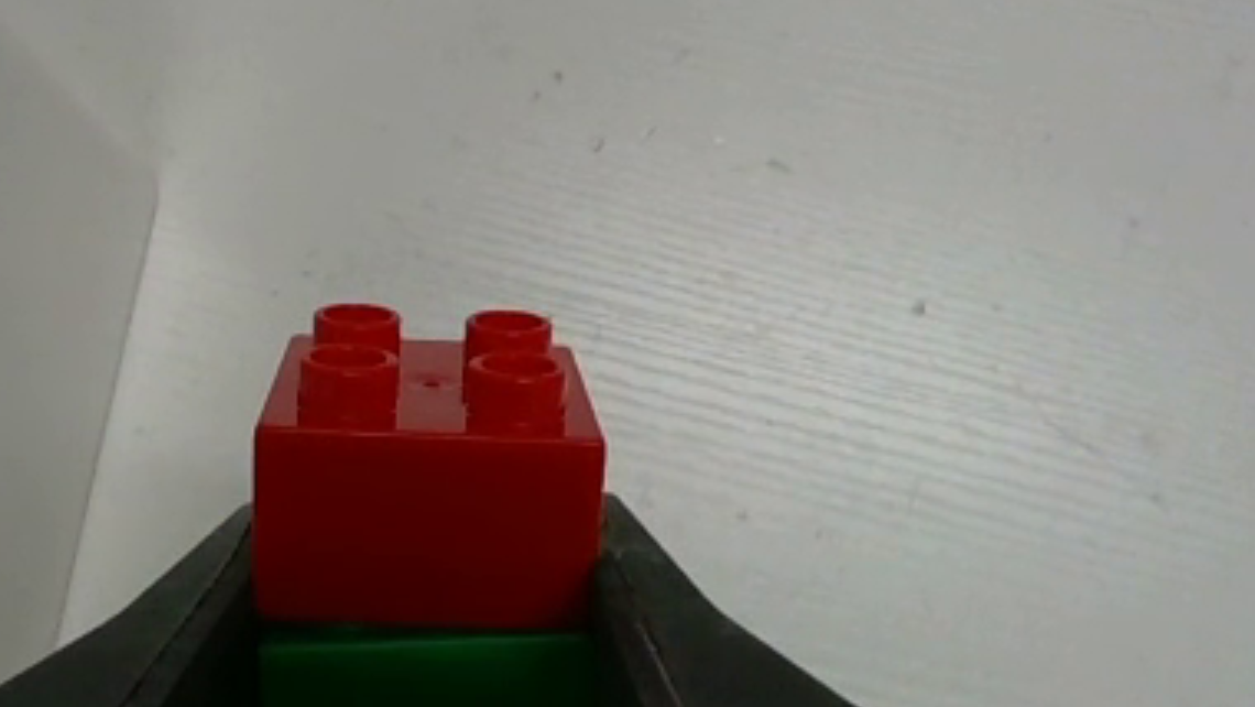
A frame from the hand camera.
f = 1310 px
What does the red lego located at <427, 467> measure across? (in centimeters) 3.2 cm, roughly.
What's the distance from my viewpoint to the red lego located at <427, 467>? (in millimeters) Close to 120 mm.
